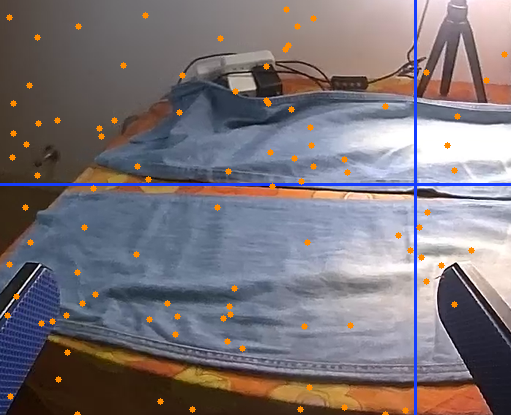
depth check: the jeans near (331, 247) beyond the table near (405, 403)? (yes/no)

yes

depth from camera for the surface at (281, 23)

30.1 inches

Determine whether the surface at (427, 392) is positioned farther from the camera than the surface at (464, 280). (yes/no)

yes

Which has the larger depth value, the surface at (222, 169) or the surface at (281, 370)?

the surface at (222, 169)

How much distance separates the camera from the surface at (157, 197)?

21.0 inches

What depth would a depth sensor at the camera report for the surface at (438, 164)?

19.7 inches

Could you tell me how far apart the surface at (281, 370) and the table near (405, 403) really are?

3.7 inches

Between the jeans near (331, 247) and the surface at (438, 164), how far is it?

7.1 inches

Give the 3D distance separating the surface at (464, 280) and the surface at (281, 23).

29.6 inches

